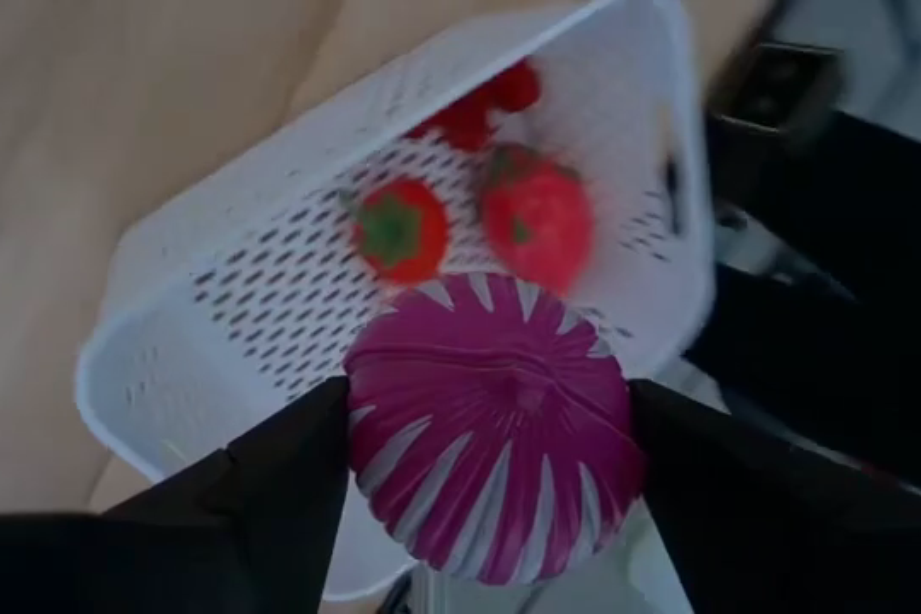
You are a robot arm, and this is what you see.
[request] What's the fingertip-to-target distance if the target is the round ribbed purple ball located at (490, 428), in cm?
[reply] Around 2.2 centimeters, I'd say.
